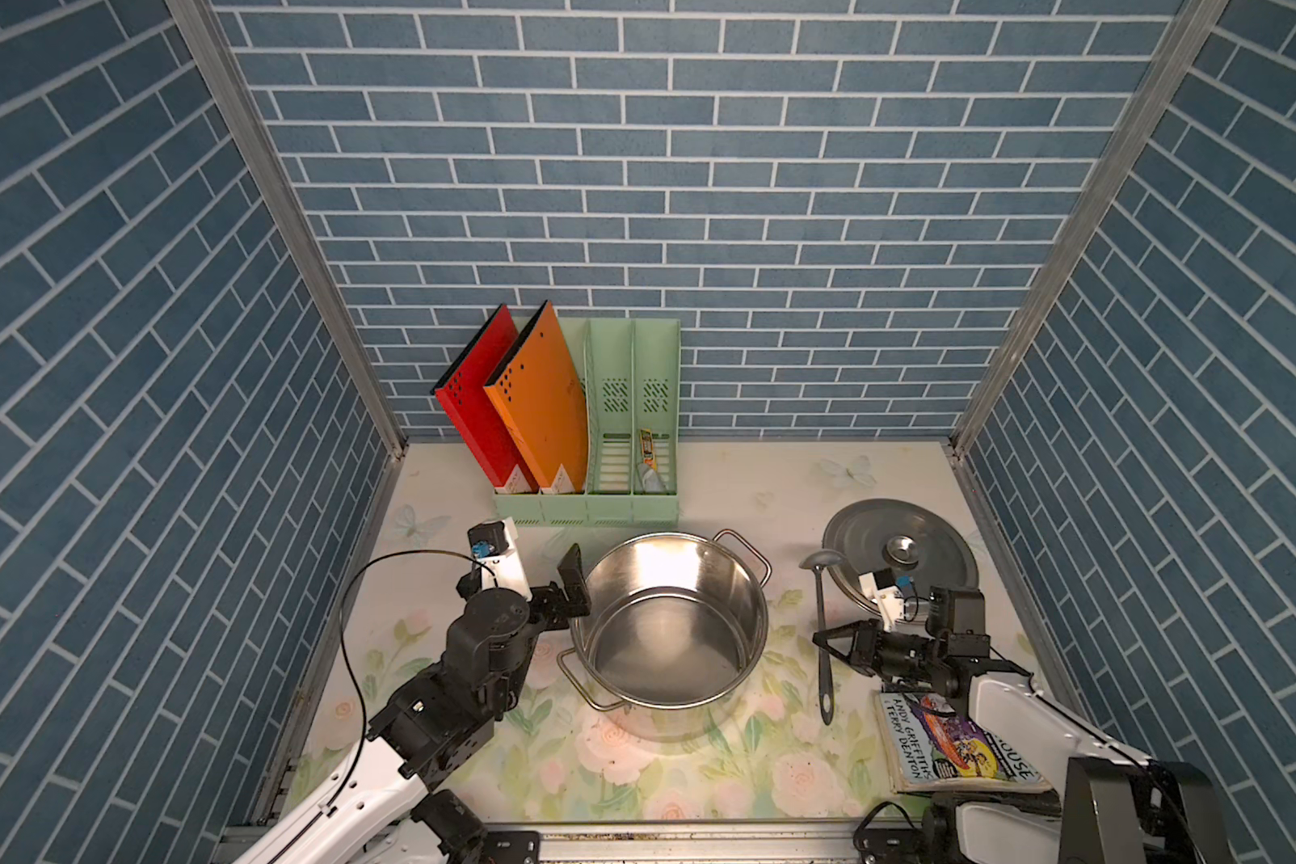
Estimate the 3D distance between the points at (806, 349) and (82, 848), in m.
1.16
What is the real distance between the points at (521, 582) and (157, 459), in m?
0.43
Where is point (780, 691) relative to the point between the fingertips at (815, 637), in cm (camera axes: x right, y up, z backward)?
-4.3, -9.2, -3.9
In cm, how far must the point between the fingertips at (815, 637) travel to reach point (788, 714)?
12.3
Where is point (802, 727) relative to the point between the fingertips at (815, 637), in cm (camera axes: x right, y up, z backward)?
-1.7, -13.3, -0.6
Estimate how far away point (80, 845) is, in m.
0.58
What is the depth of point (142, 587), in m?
0.64
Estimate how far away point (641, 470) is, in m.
1.16
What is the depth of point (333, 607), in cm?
103.5
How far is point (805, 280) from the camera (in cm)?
99.2
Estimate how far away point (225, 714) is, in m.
0.77
